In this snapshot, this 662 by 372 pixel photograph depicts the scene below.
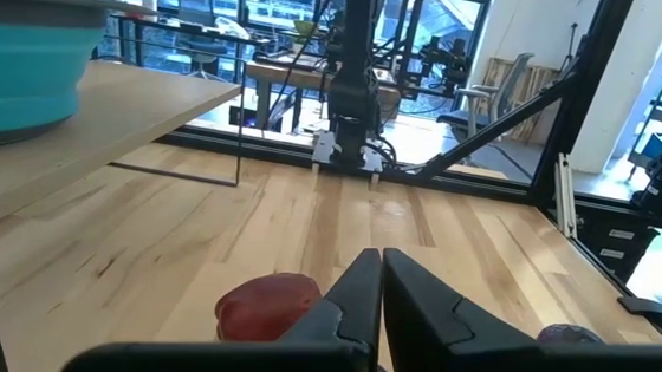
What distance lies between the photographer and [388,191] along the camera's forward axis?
64.9cm

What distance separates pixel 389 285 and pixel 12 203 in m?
0.193

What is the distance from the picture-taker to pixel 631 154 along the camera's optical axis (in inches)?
141.58

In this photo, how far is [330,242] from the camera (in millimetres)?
468

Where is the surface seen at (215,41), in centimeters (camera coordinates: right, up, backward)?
(-105.8, 133.0, -363.0)

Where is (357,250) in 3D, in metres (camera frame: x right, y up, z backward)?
(0.033, -0.079, -0.459)

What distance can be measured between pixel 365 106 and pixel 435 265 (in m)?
0.302

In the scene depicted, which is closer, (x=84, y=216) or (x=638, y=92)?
(x=84, y=216)

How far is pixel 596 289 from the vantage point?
45.3 centimetres

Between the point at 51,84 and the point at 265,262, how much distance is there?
247 millimetres

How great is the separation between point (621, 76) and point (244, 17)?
3.524 metres

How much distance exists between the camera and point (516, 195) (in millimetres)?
686

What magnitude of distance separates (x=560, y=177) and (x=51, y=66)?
0.695 metres

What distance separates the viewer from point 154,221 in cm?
45.3

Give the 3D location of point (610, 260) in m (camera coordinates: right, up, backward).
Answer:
(0.548, -0.146, -0.711)

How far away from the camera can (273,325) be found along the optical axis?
27.4 centimetres

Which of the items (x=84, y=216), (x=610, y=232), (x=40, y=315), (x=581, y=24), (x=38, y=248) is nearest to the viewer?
(x=40, y=315)

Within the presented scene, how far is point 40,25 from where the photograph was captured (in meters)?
0.200

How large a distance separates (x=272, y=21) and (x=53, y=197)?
11.618 ft

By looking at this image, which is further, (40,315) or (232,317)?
(40,315)

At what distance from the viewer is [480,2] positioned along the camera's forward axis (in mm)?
3457

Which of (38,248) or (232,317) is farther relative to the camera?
(38,248)

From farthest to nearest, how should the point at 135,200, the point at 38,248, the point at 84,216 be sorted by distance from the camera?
the point at 135,200, the point at 84,216, the point at 38,248
